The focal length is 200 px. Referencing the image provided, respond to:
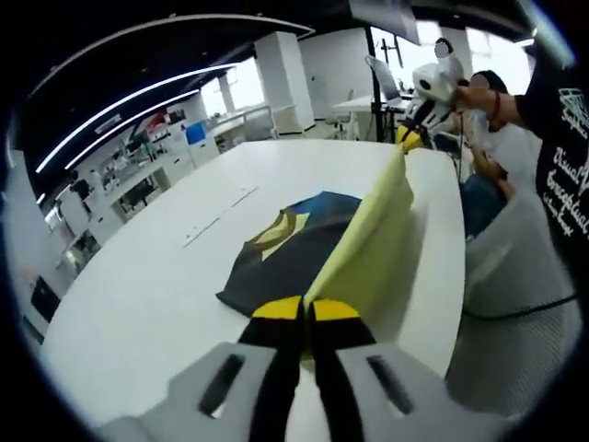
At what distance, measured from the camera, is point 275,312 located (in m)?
0.09

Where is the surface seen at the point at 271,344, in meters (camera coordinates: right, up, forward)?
(-0.013, -0.052, 0.067)

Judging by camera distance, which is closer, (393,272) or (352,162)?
(393,272)

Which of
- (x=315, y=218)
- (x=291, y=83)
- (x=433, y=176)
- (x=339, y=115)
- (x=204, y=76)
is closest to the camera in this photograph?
(x=315, y=218)

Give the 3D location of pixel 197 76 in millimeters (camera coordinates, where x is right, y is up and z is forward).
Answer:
(-3361, 4471, 4265)

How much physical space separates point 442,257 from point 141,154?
6047 mm

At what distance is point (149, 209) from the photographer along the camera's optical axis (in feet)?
2.34

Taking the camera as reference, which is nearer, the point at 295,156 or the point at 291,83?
the point at 295,156

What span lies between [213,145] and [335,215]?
2.45 metres

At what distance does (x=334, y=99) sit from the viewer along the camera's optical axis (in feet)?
14.20

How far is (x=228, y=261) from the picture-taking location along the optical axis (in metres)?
0.37

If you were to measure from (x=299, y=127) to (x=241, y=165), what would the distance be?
11.860 ft

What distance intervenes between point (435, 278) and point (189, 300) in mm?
432

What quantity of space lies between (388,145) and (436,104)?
472 mm

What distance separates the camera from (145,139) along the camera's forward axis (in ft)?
12.78

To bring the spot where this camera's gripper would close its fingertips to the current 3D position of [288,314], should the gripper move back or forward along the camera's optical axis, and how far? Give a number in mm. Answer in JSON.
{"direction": "back", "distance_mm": 34}

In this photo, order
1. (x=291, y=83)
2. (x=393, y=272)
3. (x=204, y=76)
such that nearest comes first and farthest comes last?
(x=393, y=272), (x=291, y=83), (x=204, y=76)

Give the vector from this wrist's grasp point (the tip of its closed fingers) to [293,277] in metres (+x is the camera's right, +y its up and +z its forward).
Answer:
(-0.014, -0.044, 0.176)

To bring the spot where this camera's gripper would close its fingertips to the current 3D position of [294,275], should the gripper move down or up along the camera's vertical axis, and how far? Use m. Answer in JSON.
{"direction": "down", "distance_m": 0.042}

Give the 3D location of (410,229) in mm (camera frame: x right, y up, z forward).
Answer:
(207, -22, 334)

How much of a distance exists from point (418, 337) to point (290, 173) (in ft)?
1.88

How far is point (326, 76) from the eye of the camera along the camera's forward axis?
4004mm

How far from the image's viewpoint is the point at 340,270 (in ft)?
0.42

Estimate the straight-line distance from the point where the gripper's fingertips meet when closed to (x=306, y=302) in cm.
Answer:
1.2

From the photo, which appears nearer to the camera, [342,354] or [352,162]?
[342,354]

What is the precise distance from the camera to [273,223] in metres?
0.43

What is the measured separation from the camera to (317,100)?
454.0cm
